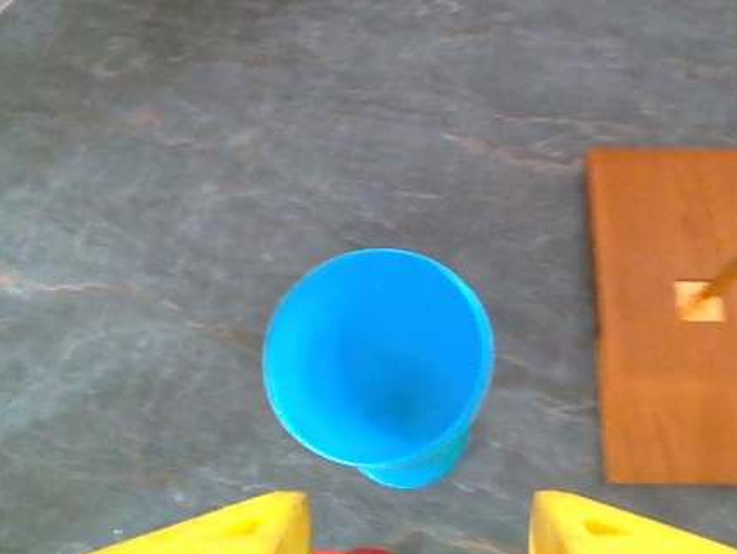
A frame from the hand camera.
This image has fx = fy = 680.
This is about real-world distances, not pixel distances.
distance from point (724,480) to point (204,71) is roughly 445 mm
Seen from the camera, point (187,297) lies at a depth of 450 mm.
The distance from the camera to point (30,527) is 409 mm.
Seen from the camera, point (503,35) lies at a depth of 500 mm.
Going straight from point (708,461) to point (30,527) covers 390 mm.
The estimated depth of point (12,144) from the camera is 510 mm.
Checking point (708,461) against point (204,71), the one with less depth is point (708,461).
